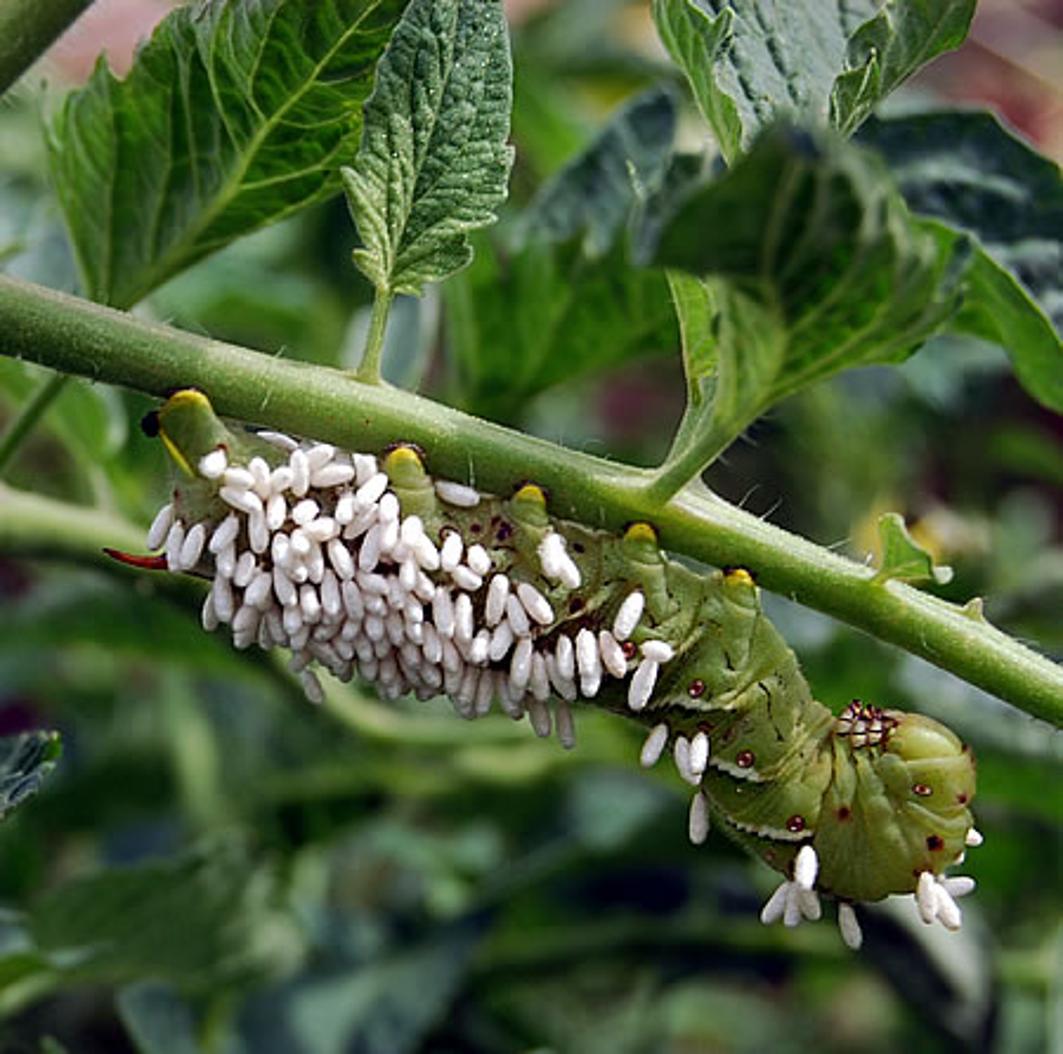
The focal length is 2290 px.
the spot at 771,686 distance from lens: 8.3 in
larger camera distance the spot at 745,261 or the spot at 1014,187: the spot at 1014,187
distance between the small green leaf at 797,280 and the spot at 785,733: 2.2 in
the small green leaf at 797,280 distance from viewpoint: 6.7 in
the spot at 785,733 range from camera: 8.3 in
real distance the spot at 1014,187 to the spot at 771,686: 2.6 in
